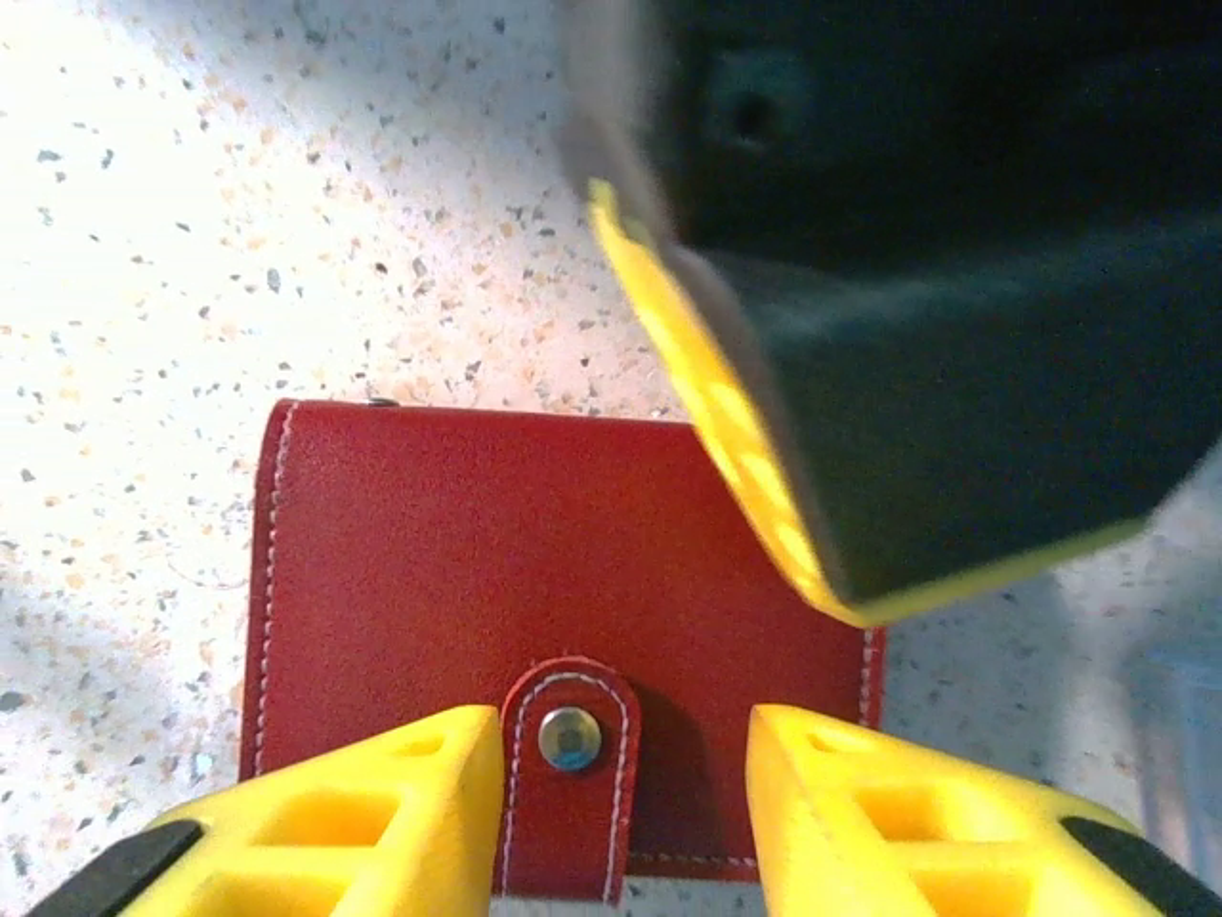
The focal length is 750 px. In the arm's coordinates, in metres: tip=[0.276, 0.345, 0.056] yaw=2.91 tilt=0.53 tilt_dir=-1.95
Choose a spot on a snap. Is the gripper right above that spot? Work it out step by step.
Snap: pixel (568, 734)
Going straight down, the gripper lands at: (612, 699)
Offset right in the picture ≈ -0.007 m
Offset up in the picture ≈ -0.005 m
Picture right, in the arm's axes = (cos(yaw), sin(yaw)) = (cos(2.91), sin(2.91)) = (-0.973, 0.230)
Picture up, in the arm's axes = (-sin(yaw), cos(yaw)) = (-0.230, -0.973)
Move = offset right · picture right + offset up · picture up = -0.007 · (-0.973, 0.230) + (-0.005) · (-0.230, -0.973) = (0.008, 0.003) m
New position = tip + move = (0.276, 0.345) + (0.008, 0.003) = (0.284, 0.348) m
Distance to move = √(0.008² + 0.003²) = 0.009 m
Lined up (within 0.02 m)? 0.009 < 0.02, so yes
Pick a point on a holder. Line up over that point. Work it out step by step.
Holder: pixel (478, 554)
Going straight down, the gripper lands at: (612, 699)
Offset right in the picture ≈ -0.021 m
Offset up in the picture ≈ 0.023 m
Picture right, in the arm's axes = (cos(yaw), sin(yaw)) = (cos(2.91), sin(2.91)) = (-0.973, 0.230)
Picture up, in the arm's axes = (-sin(yaw), cos(yaw)) = (-0.230, -0.973)
Move = offset right · picture right + offset up · picture up = -0.021 · (-0.973, 0.230) + 0.023 · (-0.230, -0.973) = (0.015, -0.027) m
New position = tip + move = (0.276, 0.345) + (0.015, -0.027) = (0.291, 0.318) m
Distance to move = √(0.015² + (-0.027)²) = 0.031 m
Lined up before moving (within 0.02 m)? 0.031 ≥ 0.02, so no
